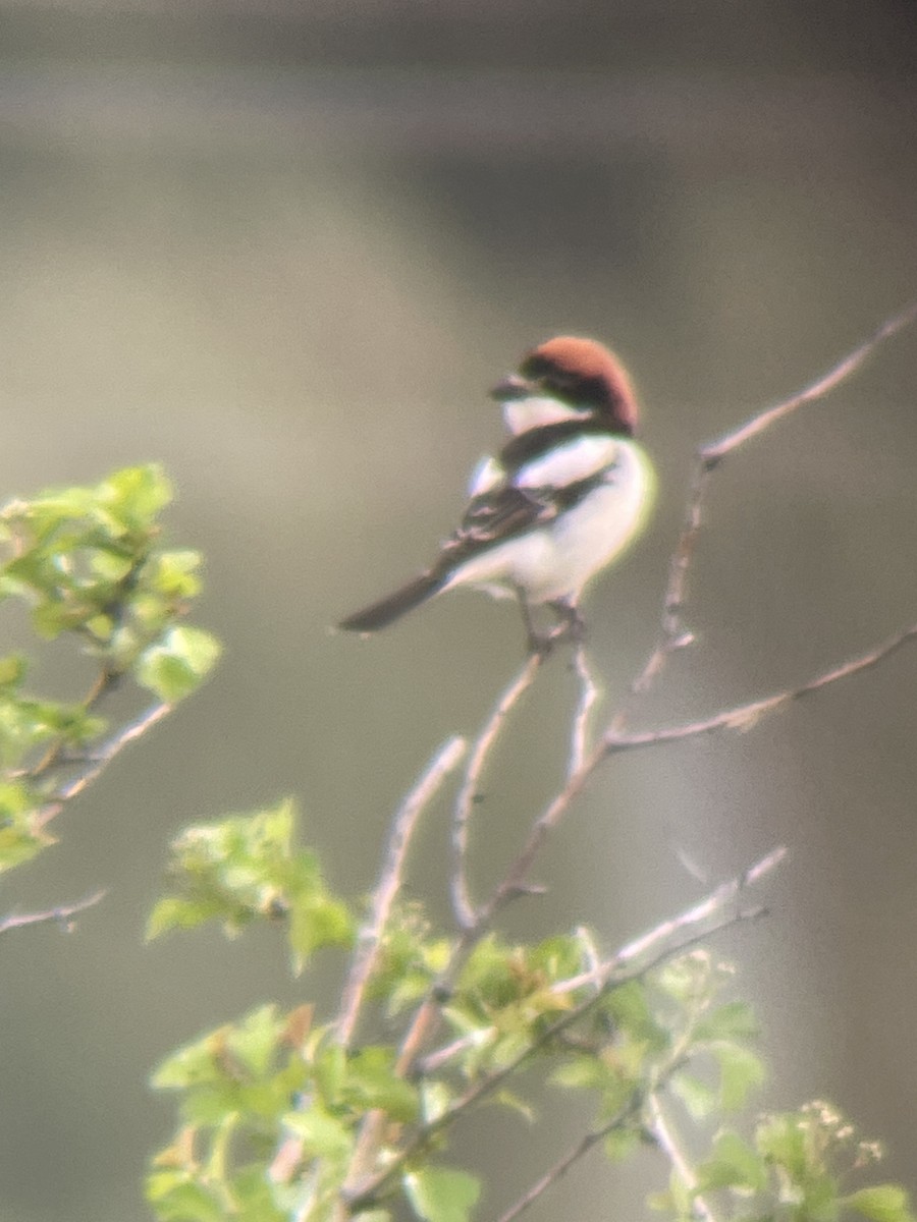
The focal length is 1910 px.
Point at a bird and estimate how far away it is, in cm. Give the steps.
Location: (544, 494)
Edge pixels: (368, 633), (619, 362)
Span in the image = sqrt((619 - 368)^2 + (633 - 362)^2) = 369 px
Actual span ≈ 15.3 cm
Distance = focal length * actual span / span in the image = 1910 * 15.3 / 369 = 79.2 cm
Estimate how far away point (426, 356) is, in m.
0.822
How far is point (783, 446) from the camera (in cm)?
83.0
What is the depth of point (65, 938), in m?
0.770
